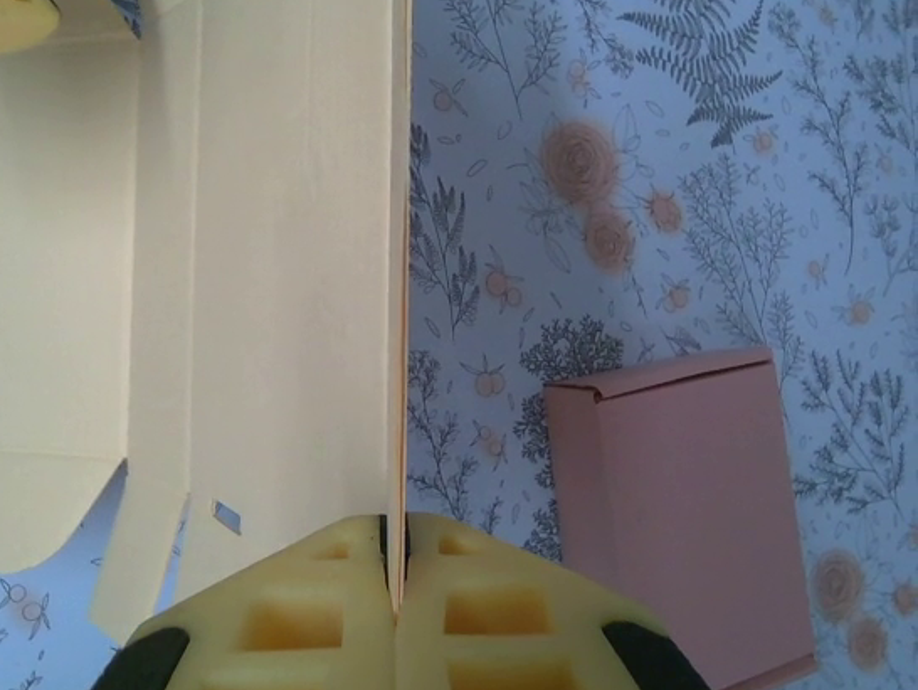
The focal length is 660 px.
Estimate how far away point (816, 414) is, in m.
0.371
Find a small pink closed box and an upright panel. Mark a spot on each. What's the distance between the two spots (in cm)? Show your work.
Small pink closed box: at (683, 512), depth ≈ 29.0 cm
Upright panel: at (298, 234), depth ≈ 12.5 cm
Difference in the image plane ≈ 18.3 cm
Depth difference = 29.0 − 12.5 = 16.5 cm
Distance = √(difference in the image plane² + depth difference²) = √(18.3² + 16.5²) = 24.6 cm
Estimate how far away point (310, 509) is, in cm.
11.7
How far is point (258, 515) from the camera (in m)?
0.133
